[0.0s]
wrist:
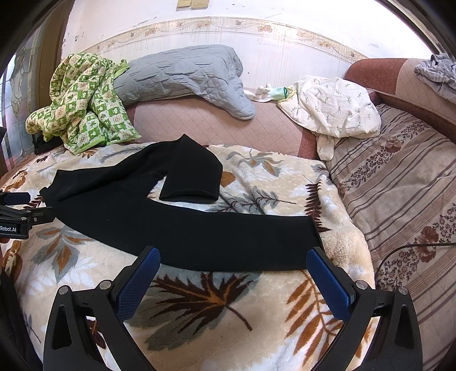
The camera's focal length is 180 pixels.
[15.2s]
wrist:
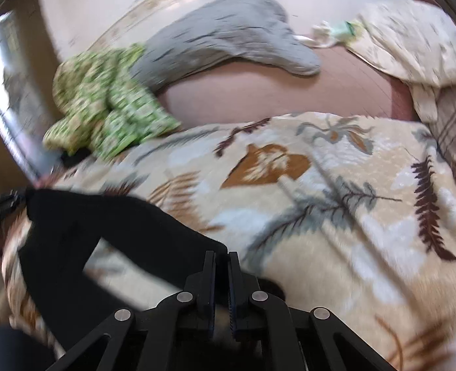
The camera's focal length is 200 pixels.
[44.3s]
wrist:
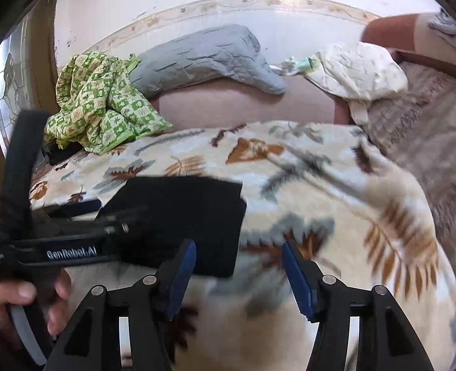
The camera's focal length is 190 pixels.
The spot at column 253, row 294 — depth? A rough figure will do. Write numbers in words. sixteen centimetres
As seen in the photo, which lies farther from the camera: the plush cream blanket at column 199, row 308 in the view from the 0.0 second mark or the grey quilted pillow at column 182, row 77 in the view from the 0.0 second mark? the grey quilted pillow
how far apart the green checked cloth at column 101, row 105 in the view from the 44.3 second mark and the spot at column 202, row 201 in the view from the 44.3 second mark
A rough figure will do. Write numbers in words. fifty-four centimetres
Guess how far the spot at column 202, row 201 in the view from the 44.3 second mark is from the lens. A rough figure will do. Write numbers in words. twenty-eight centimetres
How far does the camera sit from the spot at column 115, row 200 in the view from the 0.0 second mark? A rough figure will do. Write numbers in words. twenty-six centimetres
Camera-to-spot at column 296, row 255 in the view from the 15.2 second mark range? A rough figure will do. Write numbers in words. eighteen centimetres
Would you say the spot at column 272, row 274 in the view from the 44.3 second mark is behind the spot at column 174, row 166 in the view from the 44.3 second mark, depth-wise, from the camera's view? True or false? false
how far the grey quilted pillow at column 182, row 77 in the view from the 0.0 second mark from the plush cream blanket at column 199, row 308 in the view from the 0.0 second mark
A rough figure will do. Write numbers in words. fifty-eight centimetres
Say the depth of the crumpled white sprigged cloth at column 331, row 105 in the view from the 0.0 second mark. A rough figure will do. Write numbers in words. forty-four centimetres
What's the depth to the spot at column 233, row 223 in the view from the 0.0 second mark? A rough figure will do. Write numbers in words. twenty-six centimetres
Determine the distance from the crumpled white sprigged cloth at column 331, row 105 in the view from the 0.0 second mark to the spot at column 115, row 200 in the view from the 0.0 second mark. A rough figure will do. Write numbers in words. sixty-three centimetres
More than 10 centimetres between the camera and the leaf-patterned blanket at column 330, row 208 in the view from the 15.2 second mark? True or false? true
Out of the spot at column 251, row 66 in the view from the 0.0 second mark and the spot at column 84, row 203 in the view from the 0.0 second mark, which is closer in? the spot at column 84, row 203 in the view from the 0.0 second mark
